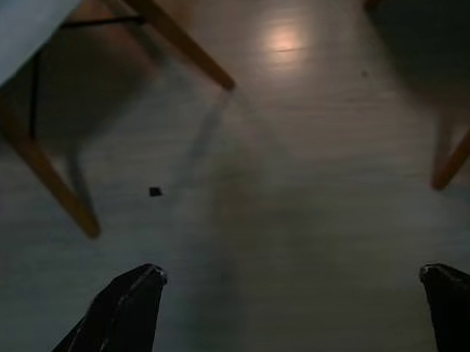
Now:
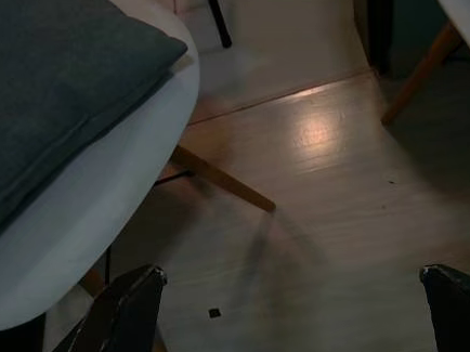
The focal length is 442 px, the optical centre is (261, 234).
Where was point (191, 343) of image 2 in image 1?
[126, 221]
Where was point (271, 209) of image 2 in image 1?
[229, 87]
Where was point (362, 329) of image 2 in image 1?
[309, 225]
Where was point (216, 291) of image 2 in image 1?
[158, 169]
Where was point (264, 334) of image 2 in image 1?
[207, 219]
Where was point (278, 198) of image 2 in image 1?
[239, 76]
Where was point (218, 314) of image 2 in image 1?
[158, 193]
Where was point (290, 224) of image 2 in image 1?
[248, 106]
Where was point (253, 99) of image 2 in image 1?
out of view
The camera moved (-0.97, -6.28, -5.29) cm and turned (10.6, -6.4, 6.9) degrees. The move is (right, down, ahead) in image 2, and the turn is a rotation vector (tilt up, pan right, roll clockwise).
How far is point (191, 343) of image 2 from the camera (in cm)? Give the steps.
Same point in image 1: (126, 221)
Lens distortion: small
Without the rotation = (126, 221) rotated by (-10.6, 6.4, -6.9) degrees = (181, 316)
Parallax in y = 316 - 343 = -27 px
Pixels from centre = 316 - 234 = 82 px
Depth = (focal length · move down - pixels from centre · move ahead) / parallax = (442 · (-6.28) - 82 · (-5.29)) / (-27) = (-2775.76 - (-433.78)) / (-27) = -2341.98 / (-27) = 86.7 cm
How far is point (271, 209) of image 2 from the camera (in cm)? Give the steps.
Same point in image 1: (229, 87)
Lens distortion: small
Without the rotation = (229, 87) rotated by (-10.6, 6.4, -6.9) degrees = (267, 175)
Parallax in y = 175 - 209 = -34 px
Pixels from centre = 175 - 234 = -59 px
Depth = (focal length · move down - pixels from centre · move ahead) / parallax = (442 · (-6.28) - (-59) · (-5.29)) / (-34) = (-2775.76 - 312.11) / (-34) = -3087.87 / (-34) = 90.8 cm
